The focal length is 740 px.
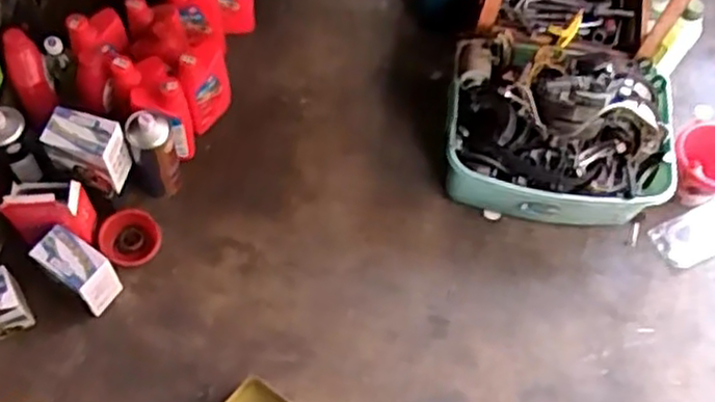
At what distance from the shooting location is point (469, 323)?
60.09 inches

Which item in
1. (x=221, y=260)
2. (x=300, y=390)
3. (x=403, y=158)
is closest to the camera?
(x=300, y=390)

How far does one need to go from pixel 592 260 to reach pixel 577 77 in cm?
39.3

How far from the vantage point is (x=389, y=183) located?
5.423 ft

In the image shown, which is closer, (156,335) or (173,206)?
(156,335)

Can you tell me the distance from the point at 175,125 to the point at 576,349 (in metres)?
0.929

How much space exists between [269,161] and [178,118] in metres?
0.267

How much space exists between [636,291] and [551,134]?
16.12 inches

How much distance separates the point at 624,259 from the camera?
1.638 meters

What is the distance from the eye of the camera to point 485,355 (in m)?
1.495

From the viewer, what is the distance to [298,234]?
1637mm

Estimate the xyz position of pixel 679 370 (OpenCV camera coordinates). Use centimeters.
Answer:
(64.5, 34.2, 152.8)

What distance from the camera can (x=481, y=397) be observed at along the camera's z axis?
4.696ft

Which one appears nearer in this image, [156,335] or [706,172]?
[156,335]

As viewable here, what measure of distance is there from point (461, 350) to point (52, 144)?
0.888 metres

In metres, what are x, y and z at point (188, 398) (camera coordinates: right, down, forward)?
(-0.314, 0.367, 1.350)

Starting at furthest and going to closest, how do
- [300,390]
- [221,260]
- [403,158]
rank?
1. [403,158]
2. [221,260]
3. [300,390]

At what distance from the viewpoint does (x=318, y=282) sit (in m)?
1.629

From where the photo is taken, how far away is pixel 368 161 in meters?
1.679

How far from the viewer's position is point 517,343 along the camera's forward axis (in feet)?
4.994

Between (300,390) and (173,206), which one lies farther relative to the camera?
(173,206)

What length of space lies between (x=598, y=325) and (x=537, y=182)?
0.336m

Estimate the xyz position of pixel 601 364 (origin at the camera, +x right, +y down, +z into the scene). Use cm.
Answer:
(47.9, 32.2, 148.6)
